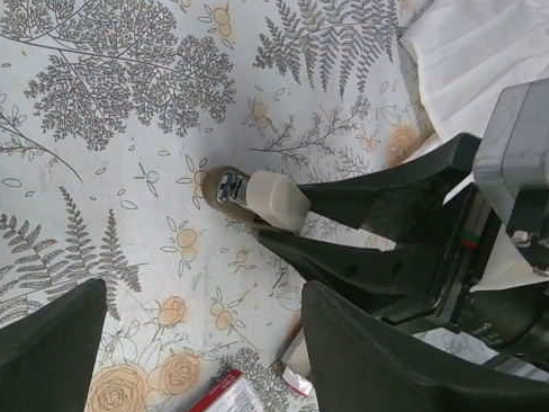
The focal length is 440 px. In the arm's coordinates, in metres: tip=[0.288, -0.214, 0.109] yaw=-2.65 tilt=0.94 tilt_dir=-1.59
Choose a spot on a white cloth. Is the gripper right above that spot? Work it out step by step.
White cloth: pixel (493, 35)
Spot straight below the gripper: (99, 252)
Error right in the picture: about 0.316 m
Error up in the picture: about 0.160 m
Picture right, in the arm's axes = (cos(yaw), sin(yaw)) = (cos(-2.65), sin(-2.65)) = (-0.882, -0.472)
Picture up, in the arm's axes = (-sin(yaw), cos(yaw)) = (0.472, -0.882)
Move = error right * picture right + error up * picture up = 0.316 * (-0.882, -0.472) + 0.160 * (0.472, -0.882) = (-0.203, -0.290) m
Target = tip + move = (0.288, -0.214) + (-0.203, -0.290) = (0.085, -0.504) m
Length of the move = sqrt((-0.203)^2 + (-0.290)^2) = 0.354 m
Lined up (within 0.02 m)? 0.354 >= 0.02, so no
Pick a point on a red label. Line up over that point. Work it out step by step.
Red label: pixel (235, 374)
Spot straight below the gripper: (99, 252)
Error right in the picture: about 0.084 m
Error up in the picture: about -0.083 m
Picture right, in the arm's axes = (cos(yaw), sin(yaw)) = (cos(-2.65), sin(-2.65)) = (-0.882, -0.472)
Picture up, in the arm's axes = (-sin(yaw), cos(yaw)) = (0.472, -0.882)
Move = error right * picture right + error up * picture up = 0.084 * (-0.882, -0.472) + (-0.083) * (0.472, -0.882) = (-0.113, 0.034) m
Target = tip + move = (0.288, -0.214) + (-0.113, 0.034) = (0.175, -0.180) m
Length of the move = sqrt((-0.113)^2 + 0.034^2) = 0.118 m
Already lined up (within 0.02 m)? 0.118 >= 0.02, so no
